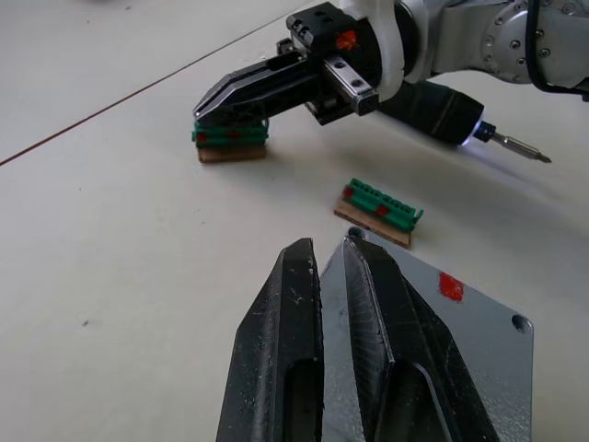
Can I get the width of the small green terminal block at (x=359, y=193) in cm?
1.5
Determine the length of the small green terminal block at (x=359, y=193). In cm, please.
4.9
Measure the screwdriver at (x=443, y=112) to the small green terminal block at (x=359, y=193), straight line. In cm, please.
12.2
